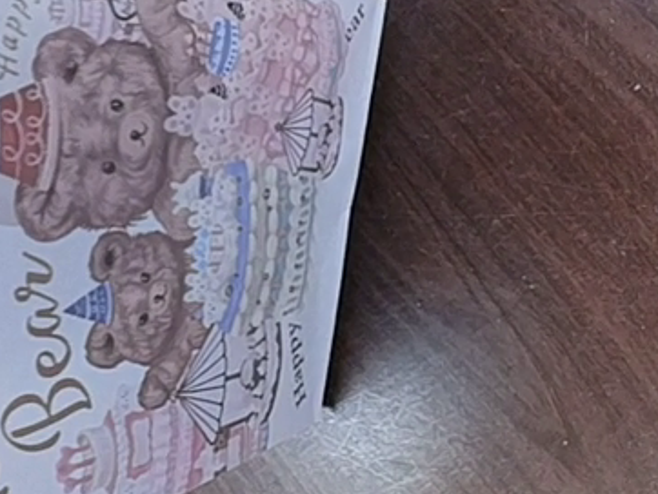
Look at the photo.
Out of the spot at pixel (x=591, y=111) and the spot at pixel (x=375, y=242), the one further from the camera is the spot at pixel (x=375, y=242).
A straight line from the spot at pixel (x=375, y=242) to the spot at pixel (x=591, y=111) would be 119mm long.
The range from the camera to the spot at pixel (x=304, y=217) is 249mm.
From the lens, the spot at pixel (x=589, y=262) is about 256mm away.
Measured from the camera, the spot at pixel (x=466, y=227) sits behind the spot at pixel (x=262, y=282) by 48mm.
